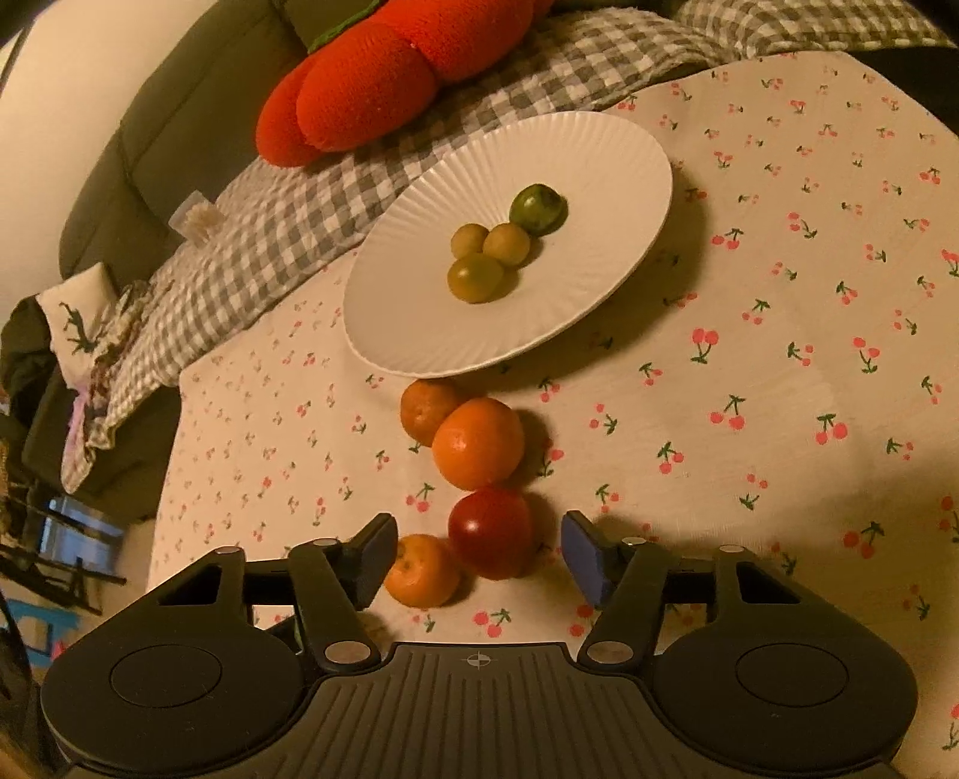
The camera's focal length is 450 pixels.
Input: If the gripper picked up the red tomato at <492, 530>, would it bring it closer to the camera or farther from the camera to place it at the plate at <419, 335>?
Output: Farther
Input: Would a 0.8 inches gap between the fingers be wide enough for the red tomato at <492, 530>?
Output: No
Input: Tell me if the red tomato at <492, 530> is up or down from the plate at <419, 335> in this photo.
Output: Down
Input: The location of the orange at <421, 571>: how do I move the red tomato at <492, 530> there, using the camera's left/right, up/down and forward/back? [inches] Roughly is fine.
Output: Left 1 inch, down 1 inch and forward 1 inch
